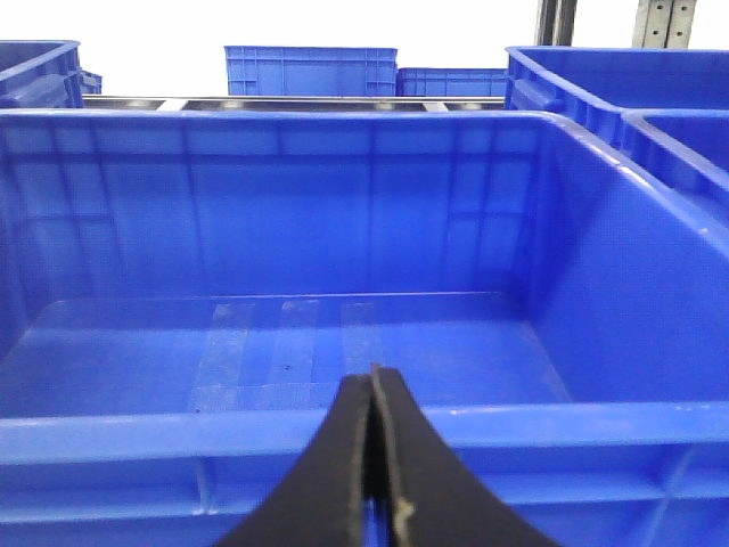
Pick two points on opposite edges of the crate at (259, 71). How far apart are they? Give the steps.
Actual size ~ 43.1 cm
Edges: (228, 70), (395, 72)
Size in pixels = sqrt((395 - 228)**2 + (72 - 70)**2) = 167 px
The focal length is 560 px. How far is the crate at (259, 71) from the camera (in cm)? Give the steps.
Distance = focal length * actual size / size in pixels = 560 * 43.1 / 167 = 144.5 cm
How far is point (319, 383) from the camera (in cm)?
39.8
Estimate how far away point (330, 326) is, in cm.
45.5
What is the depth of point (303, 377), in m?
0.402
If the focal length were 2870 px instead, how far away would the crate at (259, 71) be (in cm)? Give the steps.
Distance = focal length * actual size / size in pixels = 2870 * 43.1 / 167 = 740.7 cm
